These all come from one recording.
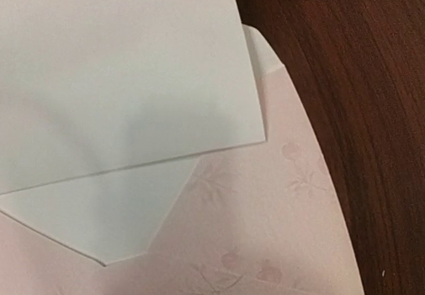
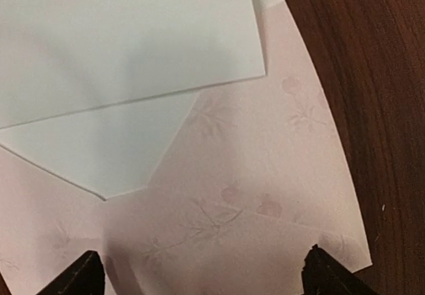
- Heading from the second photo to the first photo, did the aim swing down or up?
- up
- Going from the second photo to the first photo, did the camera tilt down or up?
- up
